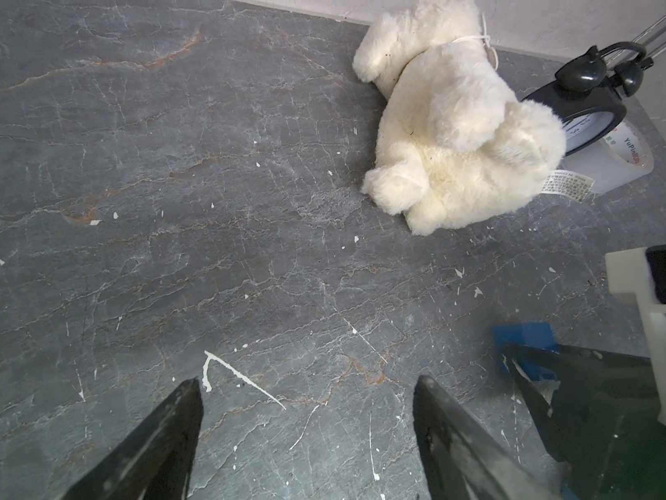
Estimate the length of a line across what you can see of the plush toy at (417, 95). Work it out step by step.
Actual size ≈ 22.3 cm
Opposite edges: (368, 28), (502, 212)
Size in pixels = √((502 - 368)² + (212 - 28)²) = 228 px
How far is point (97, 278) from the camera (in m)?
0.204
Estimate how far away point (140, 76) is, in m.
0.272
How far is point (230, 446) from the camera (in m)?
0.189
